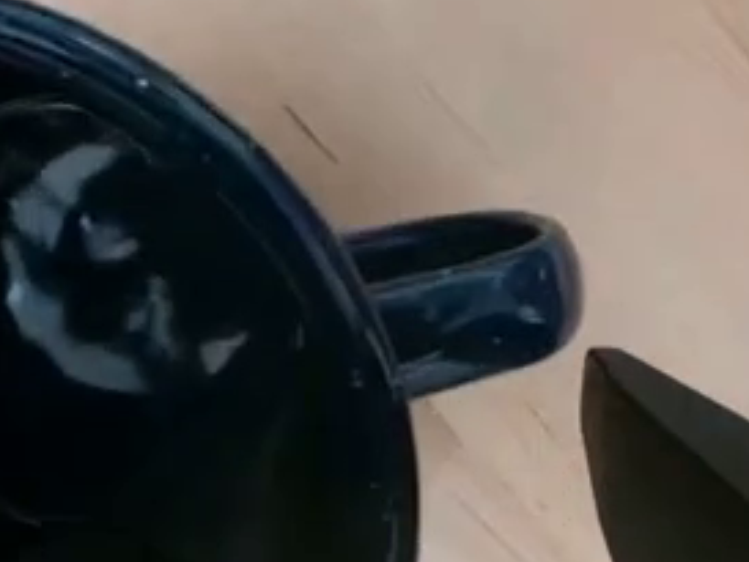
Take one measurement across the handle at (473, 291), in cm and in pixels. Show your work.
True span: about 2.2 cm
Opposite edges: (451, 215), (497, 373)
Apparent span = sqrt((497 - 451)^2 + (373 - 215)^2) = 165 px
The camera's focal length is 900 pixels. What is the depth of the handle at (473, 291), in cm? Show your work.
Depth = focal length * true span / apparent span = 900 * 2.2 / 165 = 12.0 cm
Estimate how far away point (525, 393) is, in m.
0.181
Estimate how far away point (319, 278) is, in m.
0.089
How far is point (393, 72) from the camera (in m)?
0.169
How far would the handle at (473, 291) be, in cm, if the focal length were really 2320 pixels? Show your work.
Depth = focal length * true span / apparent span = 2320 * 2.2 / 165 = 30.9 cm
